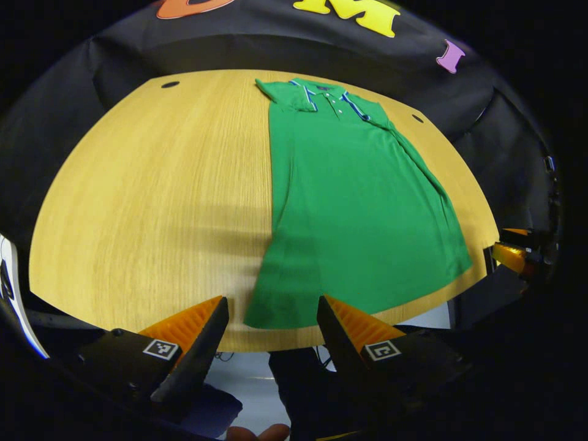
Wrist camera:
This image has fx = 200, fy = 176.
Point to a green shirt. If it isn't there, say 'None'.
column 359, row 202

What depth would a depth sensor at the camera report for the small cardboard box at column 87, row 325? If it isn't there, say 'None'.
None

Need depth of point column 128, row 311 from the camera.
114 mm

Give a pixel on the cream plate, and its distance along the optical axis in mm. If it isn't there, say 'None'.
None

Which is closest to the camera between point column 134, row 196 and point column 433, row 269?
point column 134, row 196

